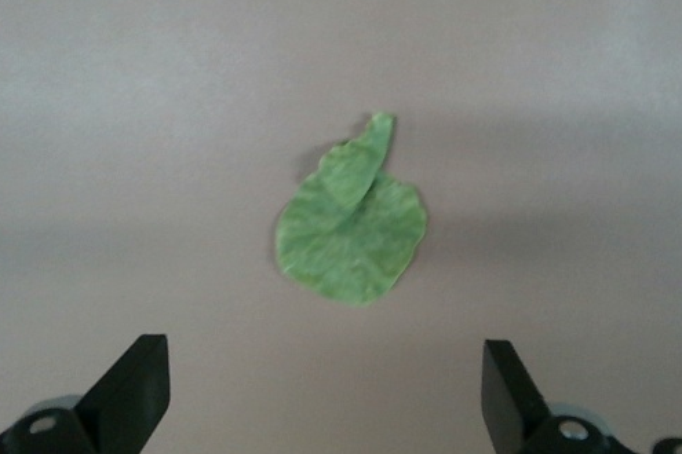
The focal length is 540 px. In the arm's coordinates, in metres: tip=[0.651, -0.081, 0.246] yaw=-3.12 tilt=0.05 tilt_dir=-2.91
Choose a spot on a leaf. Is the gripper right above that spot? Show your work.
Leaf: pixel (350, 227)
Going straight down, the gripper lands at: (332, 222)
Offset right in the picture: about 0.014 m
Offset up in the picture: about -0.005 m
Picture right, in the arm's axes = (cos(yaw), sin(yaw)) = (cos(-3.12), sin(-3.12)) = (-1.000, -0.022)
Picture up, in the arm's axes = (-sin(yaw), cos(yaw)) = (0.022, -1.000)
Move = offset right * picture right + offset up * picture up = 0.014 * (-1.000, -0.022) + (-0.005) * (0.022, -1.000) = (-0.014, 0.005) m
Target = tip + move = (0.651, -0.081) + (-0.014, 0.005) = (0.637, -0.076) m
Distance to move = sqrt((-0.014)^2 + 0.005^2) = 0.015 m
Lined up (within 0.02 m)? 0.015 < 0.02, so yes
